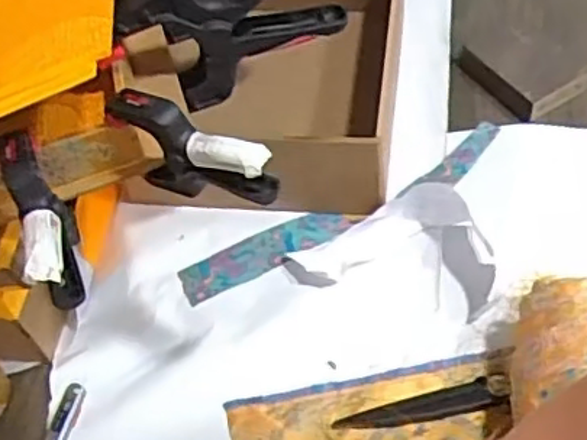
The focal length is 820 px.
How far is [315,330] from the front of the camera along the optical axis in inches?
24.46

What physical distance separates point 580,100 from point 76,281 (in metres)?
0.484

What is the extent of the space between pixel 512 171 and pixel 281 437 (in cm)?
30.7

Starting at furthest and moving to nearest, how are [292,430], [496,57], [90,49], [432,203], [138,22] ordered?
1. [496,57]
2. [432,203]
3. [292,430]
4. [138,22]
5. [90,49]

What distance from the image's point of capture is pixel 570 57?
72.0 cm

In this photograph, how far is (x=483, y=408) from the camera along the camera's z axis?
1.855 ft

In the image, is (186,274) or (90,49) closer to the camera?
(90,49)

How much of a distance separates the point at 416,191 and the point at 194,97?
0.190 m

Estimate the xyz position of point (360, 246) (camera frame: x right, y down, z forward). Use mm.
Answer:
(53, 21, 653)

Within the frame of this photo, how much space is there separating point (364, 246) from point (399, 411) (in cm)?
13.9

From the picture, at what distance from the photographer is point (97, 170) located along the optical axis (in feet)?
1.654

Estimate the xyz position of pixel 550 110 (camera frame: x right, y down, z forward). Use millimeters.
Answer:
(227, -97, 719)

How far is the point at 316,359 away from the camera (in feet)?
2.002

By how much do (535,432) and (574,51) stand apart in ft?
1.424

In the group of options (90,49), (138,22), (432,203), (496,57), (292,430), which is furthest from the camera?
(496,57)

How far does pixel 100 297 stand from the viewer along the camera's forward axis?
0.660m

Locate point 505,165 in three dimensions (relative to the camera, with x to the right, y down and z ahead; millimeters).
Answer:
(183, -47, 702)

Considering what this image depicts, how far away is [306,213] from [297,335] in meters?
0.113

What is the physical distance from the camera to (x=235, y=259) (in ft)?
2.202

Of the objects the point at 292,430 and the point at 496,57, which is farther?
the point at 496,57

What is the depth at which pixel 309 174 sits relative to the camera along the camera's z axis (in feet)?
2.090

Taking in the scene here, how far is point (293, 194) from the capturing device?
66.5 centimetres

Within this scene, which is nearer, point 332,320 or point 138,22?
point 138,22
